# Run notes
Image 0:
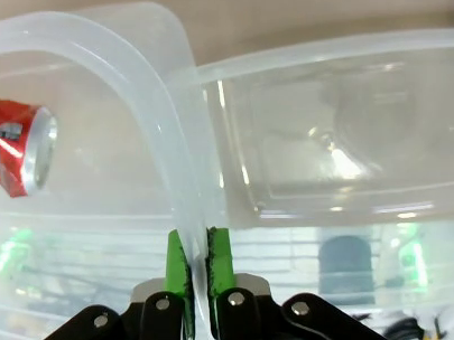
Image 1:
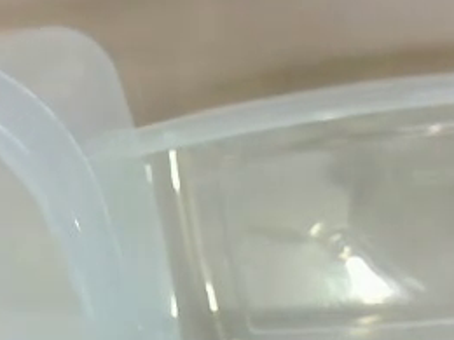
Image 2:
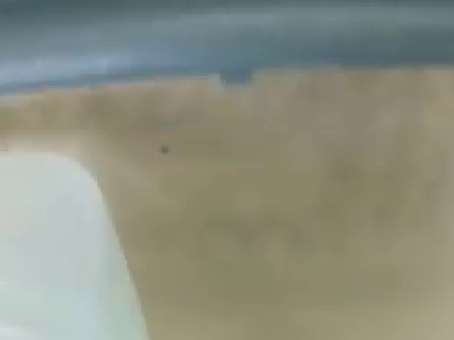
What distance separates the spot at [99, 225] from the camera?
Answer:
Roughly 8.4 in
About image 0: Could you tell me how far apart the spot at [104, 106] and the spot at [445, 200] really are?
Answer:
Roughly 13.0 in
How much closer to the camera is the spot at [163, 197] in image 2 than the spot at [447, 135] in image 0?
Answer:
4.4 in
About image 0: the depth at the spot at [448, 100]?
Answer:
Roughly 12.0 in
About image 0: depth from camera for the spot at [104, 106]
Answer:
Roughly 13.8 in
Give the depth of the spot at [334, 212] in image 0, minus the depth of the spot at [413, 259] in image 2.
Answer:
6.1 in
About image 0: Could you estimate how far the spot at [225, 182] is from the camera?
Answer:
Roughly 15.2 in
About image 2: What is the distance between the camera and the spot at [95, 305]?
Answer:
Roughly 9.1 in
